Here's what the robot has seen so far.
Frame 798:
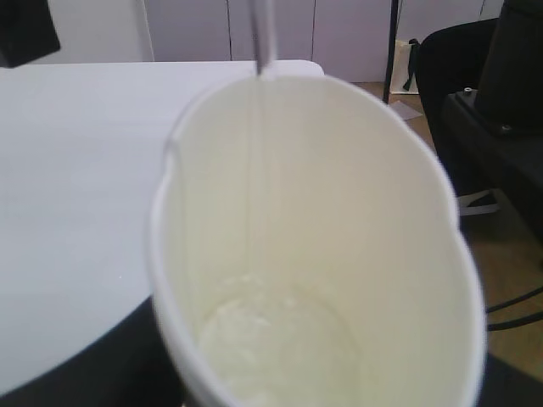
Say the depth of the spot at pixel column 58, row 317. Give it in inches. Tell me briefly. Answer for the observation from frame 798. 9.2 inches, roughly.
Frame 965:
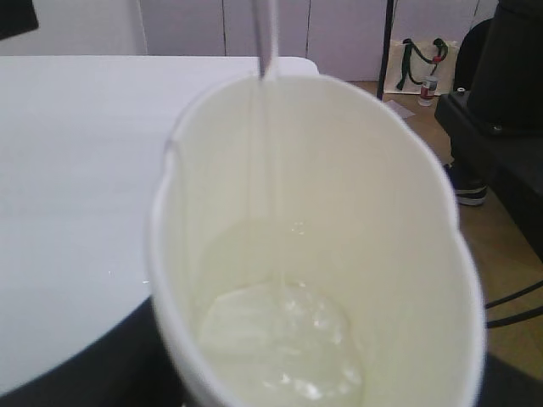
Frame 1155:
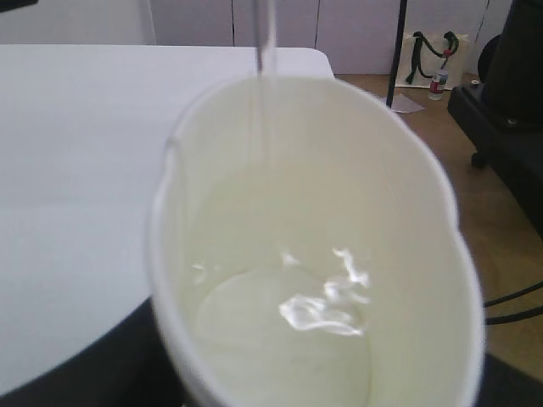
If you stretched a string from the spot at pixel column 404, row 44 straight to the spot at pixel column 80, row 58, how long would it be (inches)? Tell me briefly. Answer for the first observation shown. Somewhere around 56.0 inches.
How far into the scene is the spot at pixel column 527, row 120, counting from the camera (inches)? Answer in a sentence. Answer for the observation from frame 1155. Its depth is about 12.5 inches.
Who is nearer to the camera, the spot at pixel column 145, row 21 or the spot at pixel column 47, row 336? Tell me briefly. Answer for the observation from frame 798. Closer: the spot at pixel column 47, row 336
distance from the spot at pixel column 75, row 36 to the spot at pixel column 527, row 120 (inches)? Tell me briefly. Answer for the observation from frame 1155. Straight line: 48.2 inches.
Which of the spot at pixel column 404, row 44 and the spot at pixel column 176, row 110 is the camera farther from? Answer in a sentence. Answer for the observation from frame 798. That would be the spot at pixel column 404, row 44.
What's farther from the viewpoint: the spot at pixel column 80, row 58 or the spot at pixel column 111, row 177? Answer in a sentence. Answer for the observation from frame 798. The spot at pixel column 80, row 58, it's more distant.
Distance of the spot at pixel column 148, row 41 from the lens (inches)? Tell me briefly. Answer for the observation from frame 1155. Roughly 72.5 inches.
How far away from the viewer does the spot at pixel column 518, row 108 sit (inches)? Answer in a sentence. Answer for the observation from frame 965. That's 12.4 inches.
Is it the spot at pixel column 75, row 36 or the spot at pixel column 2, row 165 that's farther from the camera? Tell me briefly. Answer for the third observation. the spot at pixel column 75, row 36
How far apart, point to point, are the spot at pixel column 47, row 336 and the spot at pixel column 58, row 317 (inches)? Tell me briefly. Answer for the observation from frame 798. Straight line: 0.5 inches.
